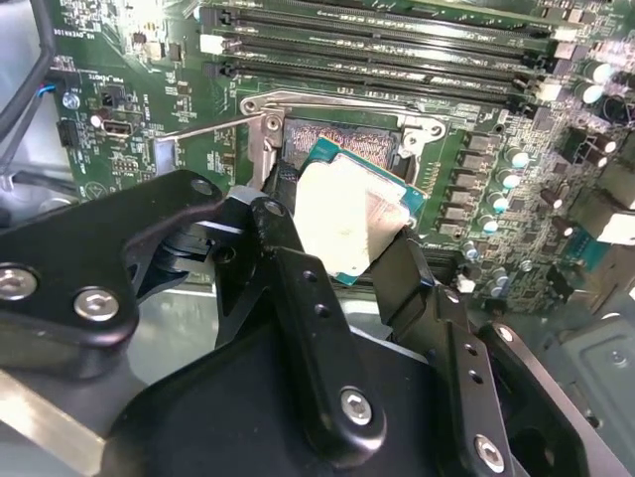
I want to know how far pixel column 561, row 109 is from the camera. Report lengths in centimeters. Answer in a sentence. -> In camera coordinates, pixel column 561, row 109 has a depth of 19.3 centimeters.
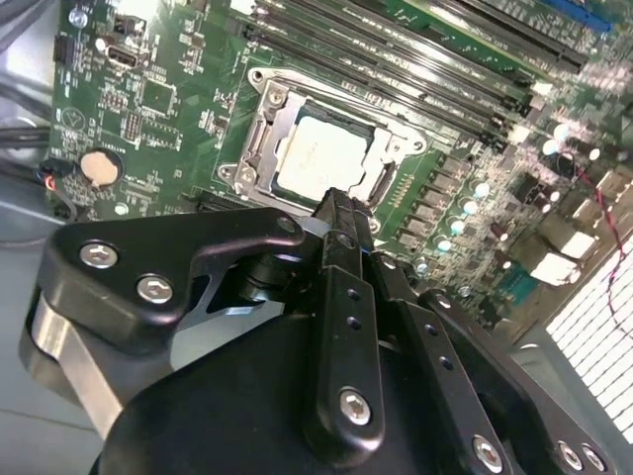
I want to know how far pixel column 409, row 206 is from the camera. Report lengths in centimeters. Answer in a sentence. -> In camera coordinates, pixel column 409, row 206 has a depth of 23.8 centimeters.
